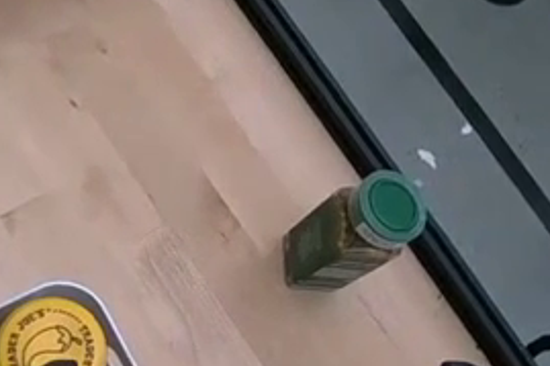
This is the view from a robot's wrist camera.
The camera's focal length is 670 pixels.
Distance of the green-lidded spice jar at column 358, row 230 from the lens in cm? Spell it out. thirty-eight centimetres
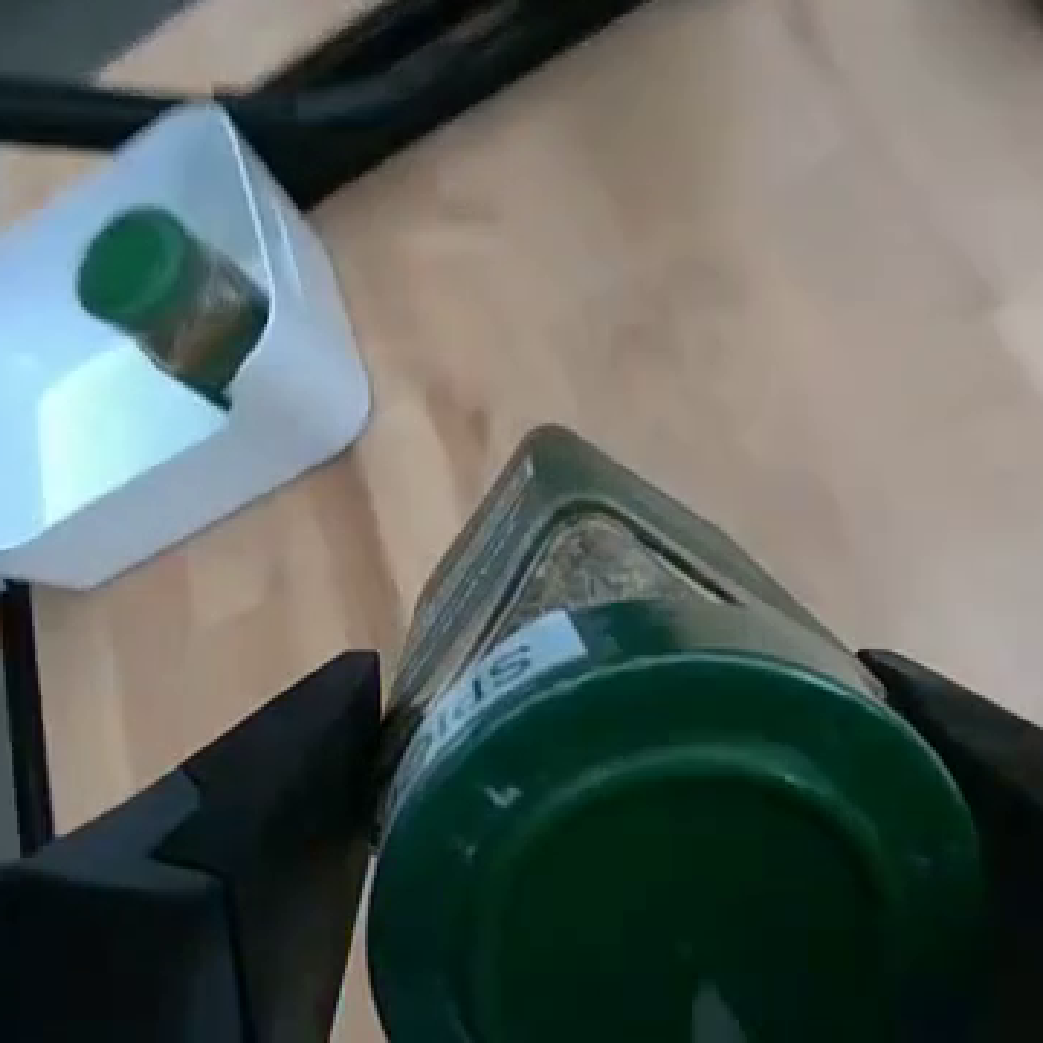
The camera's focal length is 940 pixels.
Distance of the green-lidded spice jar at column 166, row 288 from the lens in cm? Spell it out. thirty-one centimetres
